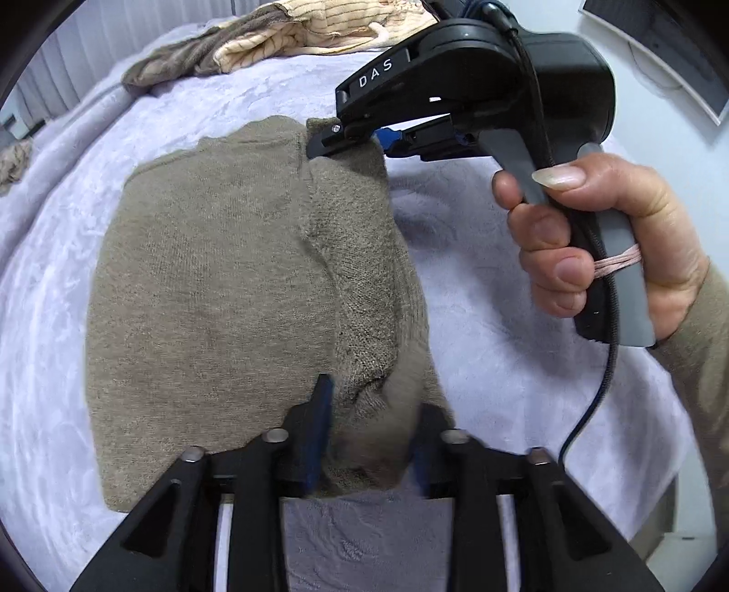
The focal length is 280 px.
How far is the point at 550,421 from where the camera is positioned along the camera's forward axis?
0.440ft

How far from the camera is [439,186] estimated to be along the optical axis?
201 mm

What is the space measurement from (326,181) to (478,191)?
133 mm

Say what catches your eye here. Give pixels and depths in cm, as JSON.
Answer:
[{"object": "brown knitted sweater", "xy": [205, 283], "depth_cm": 13.0}, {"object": "lilac plush blanket", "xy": [479, 328], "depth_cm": 15.6}, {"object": "grey trigger handle", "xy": [523, 168], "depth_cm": 9.4}]

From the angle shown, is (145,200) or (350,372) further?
(145,200)

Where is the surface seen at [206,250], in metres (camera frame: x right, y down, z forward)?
(-0.089, -0.034, 0.136)

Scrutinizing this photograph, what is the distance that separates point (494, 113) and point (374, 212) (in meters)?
0.079

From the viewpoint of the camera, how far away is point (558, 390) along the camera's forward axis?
0.466ft

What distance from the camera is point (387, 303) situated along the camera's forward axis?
12.4 cm

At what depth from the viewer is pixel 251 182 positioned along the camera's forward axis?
0.507 feet

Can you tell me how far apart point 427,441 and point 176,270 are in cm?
14.9

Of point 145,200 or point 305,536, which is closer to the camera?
point 305,536

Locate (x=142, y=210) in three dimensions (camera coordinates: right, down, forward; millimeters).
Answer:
(-158, -71, 142)

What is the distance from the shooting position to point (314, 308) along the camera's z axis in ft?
0.418

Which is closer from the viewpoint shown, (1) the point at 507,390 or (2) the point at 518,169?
(2) the point at 518,169

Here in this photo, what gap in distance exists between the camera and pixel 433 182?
7.98 inches

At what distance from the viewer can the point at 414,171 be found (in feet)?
0.677

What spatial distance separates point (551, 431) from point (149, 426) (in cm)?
22.5
